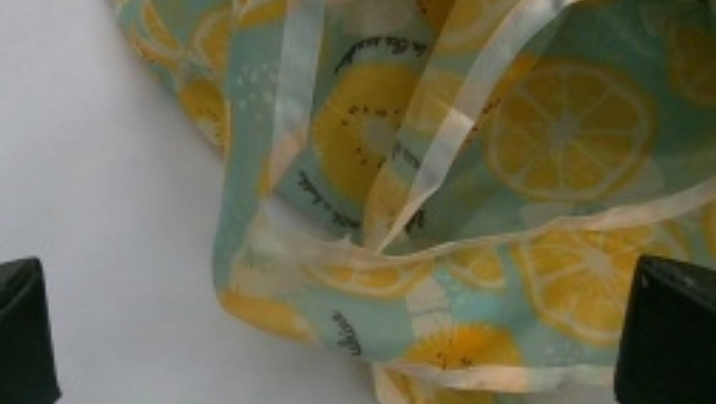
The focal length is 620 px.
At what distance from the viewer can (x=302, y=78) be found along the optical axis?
0.124m

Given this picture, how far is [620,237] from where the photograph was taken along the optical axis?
0.626 feet

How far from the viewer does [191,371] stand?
0.701 ft

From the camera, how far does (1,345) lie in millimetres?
69

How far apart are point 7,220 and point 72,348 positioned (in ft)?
0.202

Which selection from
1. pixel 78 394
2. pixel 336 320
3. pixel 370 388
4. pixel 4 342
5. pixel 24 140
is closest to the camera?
pixel 4 342

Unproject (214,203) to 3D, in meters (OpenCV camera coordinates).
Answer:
(-0.059, 0.001, 0.250)

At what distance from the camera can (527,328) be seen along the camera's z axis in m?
0.181

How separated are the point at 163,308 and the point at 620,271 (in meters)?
0.153

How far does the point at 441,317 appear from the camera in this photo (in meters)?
0.177

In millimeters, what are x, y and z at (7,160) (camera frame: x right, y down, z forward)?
(-146, -18, 241)

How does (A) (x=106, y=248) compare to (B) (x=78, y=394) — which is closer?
(B) (x=78, y=394)

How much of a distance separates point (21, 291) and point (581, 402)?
21.0 centimetres

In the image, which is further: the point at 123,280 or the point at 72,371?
the point at 123,280

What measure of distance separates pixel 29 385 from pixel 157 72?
0.217 meters

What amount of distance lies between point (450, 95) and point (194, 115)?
0.458ft

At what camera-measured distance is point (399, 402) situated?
0.705 feet

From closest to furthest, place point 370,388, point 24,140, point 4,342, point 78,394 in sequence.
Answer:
point 4,342, point 78,394, point 370,388, point 24,140

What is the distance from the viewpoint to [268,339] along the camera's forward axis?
0.739 feet

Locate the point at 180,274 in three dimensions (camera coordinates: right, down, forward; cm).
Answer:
(-6.9, 2.8, 23.1)

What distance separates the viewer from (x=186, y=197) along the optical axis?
0.814 ft

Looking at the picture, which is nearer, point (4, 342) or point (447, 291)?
point (4, 342)

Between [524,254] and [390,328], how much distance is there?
4.6cm
